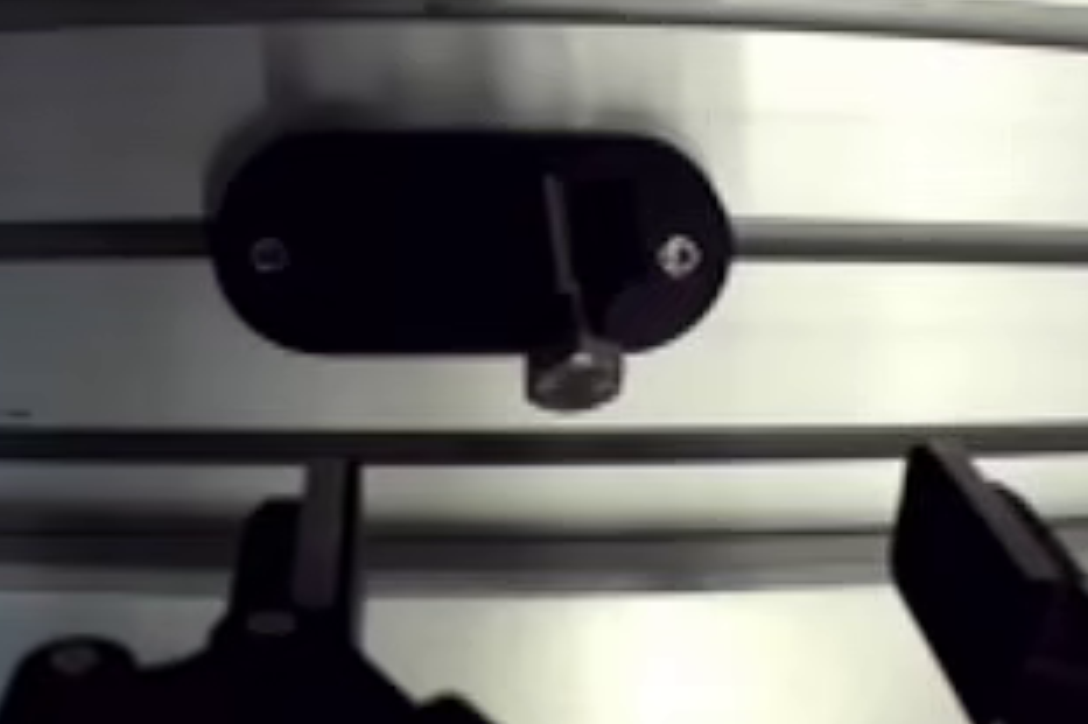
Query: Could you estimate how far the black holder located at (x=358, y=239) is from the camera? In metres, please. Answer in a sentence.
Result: The black holder located at (x=358, y=239) lies at roughly 0.260 metres from the camera.
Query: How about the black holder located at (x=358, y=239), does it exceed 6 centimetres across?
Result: No
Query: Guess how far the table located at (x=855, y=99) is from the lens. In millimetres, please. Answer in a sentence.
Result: The z-distance from the camera to the table located at (x=855, y=99) is 260 millimetres.
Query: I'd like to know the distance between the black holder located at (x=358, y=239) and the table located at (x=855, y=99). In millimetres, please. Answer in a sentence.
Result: The real-world distance between the black holder located at (x=358, y=239) and the table located at (x=855, y=99) is approximately 105 millimetres.
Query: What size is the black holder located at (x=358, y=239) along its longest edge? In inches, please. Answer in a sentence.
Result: Measured end to end, the black holder located at (x=358, y=239) is approximately 4.1 inches.
